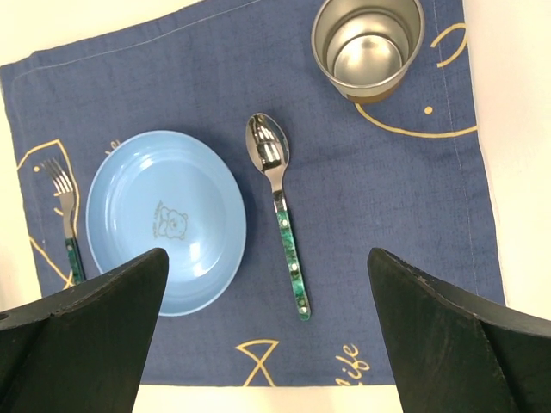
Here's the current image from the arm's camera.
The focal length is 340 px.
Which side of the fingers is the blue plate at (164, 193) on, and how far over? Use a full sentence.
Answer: The off-center distance of the blue plate from the gripper centerline is 122 millimeters left.
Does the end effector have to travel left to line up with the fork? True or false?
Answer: True.
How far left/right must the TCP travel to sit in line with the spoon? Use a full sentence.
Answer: For the fingers to line up with the spoon, the hand should shift 6 millimeters left.
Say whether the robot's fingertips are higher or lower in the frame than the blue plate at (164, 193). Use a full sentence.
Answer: The robot's fingertips are lower in the frame.
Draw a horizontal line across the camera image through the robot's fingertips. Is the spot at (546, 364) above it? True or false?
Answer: False.
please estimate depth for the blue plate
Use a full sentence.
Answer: The estimated depth of the blue plate from the camera is 381 millimeters.
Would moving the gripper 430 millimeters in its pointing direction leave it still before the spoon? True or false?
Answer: False.
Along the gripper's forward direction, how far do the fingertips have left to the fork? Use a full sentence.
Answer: Measured along the approach axis, the fingertips are short of the fork by 219 millimeters.
